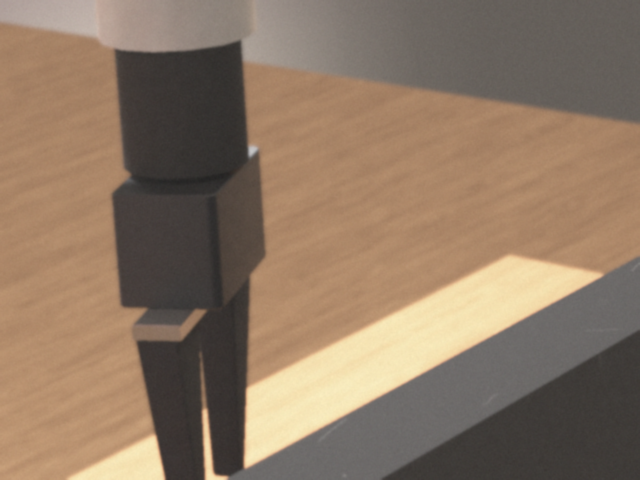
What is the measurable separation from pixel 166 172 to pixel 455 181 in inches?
177.34

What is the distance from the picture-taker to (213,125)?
96.4cm

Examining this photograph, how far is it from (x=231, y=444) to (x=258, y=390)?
1022 millimetres

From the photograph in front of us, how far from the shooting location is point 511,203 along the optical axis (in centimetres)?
530.9

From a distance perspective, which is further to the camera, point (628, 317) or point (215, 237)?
point (215, 237)

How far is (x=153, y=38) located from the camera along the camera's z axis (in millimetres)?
947

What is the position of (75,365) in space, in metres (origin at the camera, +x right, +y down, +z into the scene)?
(-0.407, 0.209, 4.572)

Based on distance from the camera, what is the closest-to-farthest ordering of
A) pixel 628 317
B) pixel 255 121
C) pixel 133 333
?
pixel 628 317, pixel 133 333, pixel 255 121

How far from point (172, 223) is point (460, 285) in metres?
1.320

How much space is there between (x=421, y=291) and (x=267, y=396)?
9.215 ft

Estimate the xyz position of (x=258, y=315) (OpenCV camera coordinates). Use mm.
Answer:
(-107, 131, 4767)

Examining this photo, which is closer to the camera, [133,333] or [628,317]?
[628,317]

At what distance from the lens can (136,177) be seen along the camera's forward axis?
97.7 cm

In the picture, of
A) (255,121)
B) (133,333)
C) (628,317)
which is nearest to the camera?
(628,317)

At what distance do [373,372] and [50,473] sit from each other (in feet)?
6.951

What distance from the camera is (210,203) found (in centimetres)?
95.5

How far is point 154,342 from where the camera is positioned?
0.955 meters

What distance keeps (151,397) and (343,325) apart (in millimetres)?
3738

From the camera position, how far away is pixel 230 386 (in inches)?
40.74

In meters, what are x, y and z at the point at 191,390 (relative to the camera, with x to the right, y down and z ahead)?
(-0.046, 0.053, 0.973)

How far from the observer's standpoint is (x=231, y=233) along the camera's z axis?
976 mm

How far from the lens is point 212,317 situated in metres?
1.028

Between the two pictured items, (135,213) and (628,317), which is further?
(135,213)
